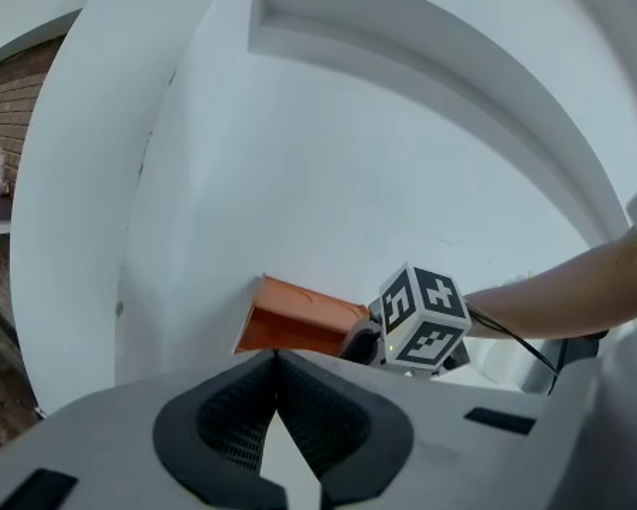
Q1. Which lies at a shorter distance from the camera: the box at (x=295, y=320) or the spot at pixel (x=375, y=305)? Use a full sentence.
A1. Depth-wise, of the box at (x=295, y=320) and the spot at pixel (x=375, y=305), the nearer is the spot at pixel (x=375, y=305).

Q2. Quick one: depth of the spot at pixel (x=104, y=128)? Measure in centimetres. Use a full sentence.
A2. Looking through the camera, the spot at pixel (x=104, y=128) is about 18.3 centimetres away.

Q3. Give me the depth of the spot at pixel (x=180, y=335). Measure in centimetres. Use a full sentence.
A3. Seen from the camera, the spot at pixel (x=180, y=335) lies at a depth of 46.8 centimetres.

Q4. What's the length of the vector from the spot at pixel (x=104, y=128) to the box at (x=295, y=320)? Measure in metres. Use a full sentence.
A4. From the spot at pixel (x=104, y=128) to the box at (x=295, y=320) it is 0.438 metres.

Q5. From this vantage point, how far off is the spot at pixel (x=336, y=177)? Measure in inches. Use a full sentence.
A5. Seen from the camera, the spot at pixel (x=336, y=177) lies at a depth of 18.0 inches.

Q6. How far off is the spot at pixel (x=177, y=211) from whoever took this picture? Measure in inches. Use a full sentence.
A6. The range from the camera to the spot at pixel (x=177, y=211) is 14.1 inches.

